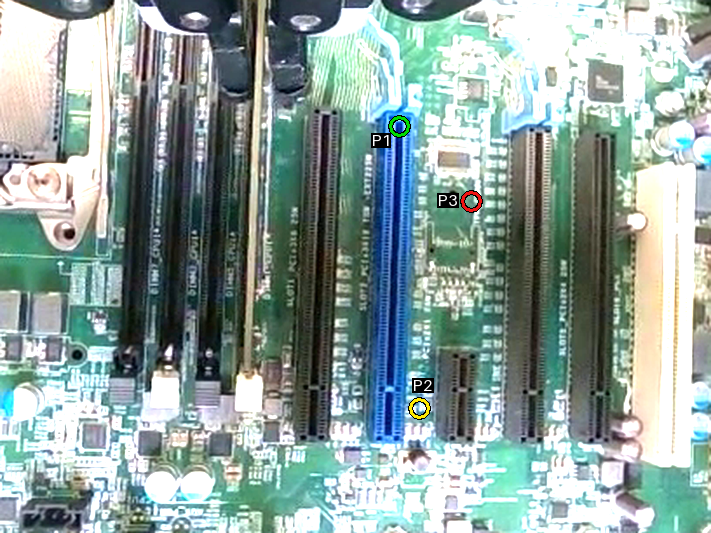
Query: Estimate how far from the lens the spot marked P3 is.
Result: Estimated at 202 mm.
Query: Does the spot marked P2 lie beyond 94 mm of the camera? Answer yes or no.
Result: Yes
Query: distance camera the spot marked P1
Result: 190 mm from the camera.
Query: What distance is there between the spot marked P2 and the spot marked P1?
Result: About 80 mm, straight-line.
